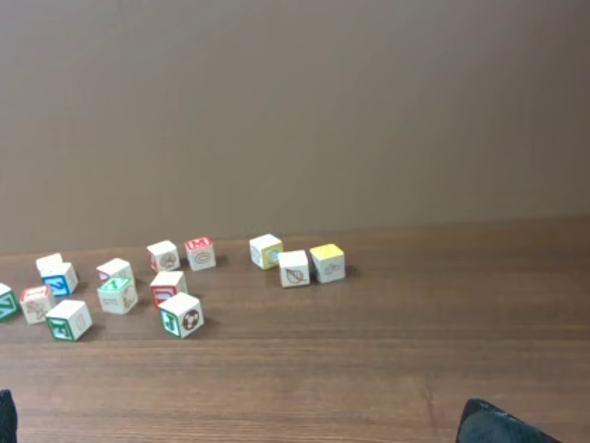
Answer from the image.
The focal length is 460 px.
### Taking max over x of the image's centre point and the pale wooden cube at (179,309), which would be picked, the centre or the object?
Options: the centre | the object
the centre

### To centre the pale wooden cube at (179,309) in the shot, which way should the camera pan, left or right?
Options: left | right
left

